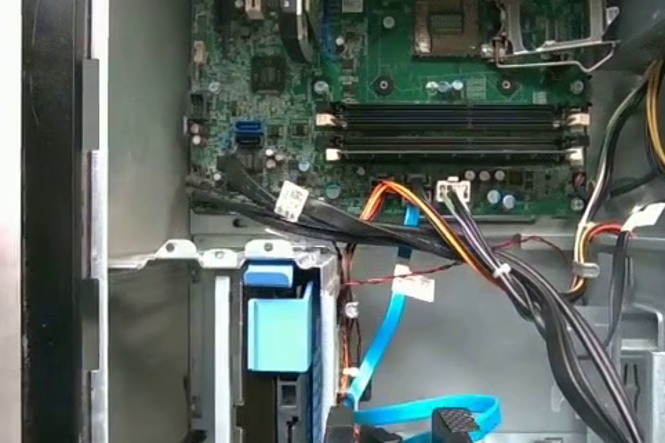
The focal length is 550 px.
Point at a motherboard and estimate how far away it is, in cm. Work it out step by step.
Location: (399, 31)
Edges: (193, 40), (608, 53)
Apparent size = √((608 - 193)² + (53 - 40)²) = 415 px
Actual size ≈ 24.8 cm
Depth = focal length · actual size / apparent size = 550 · 24.8 / 415 = 32.9 cm
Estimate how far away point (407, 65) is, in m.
0.337
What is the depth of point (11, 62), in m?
0.364
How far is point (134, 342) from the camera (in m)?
0.268
